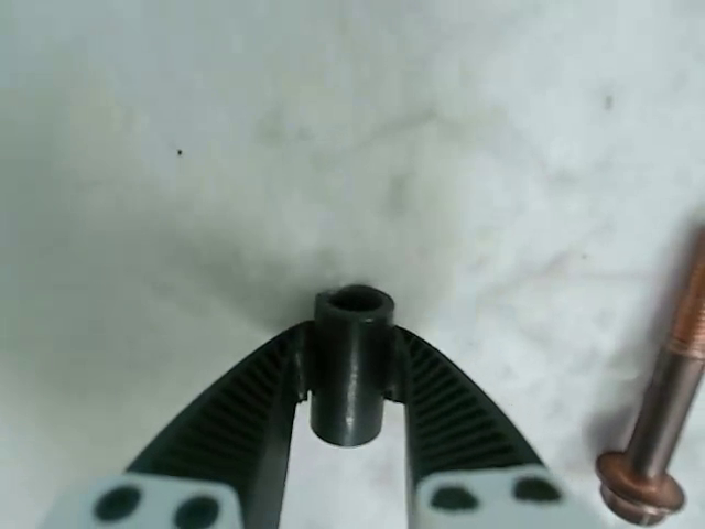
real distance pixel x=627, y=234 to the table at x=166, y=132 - 103 millimetres
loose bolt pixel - x=663, y=414
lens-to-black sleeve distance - 114 millimetres
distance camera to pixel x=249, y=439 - 91 millimetres
